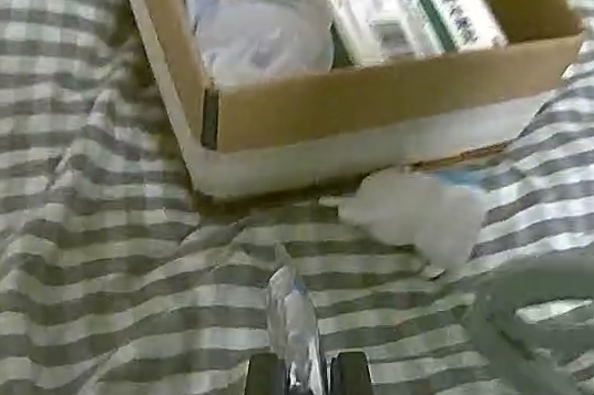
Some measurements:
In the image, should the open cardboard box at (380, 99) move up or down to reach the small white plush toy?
down
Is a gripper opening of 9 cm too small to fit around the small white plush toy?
nope
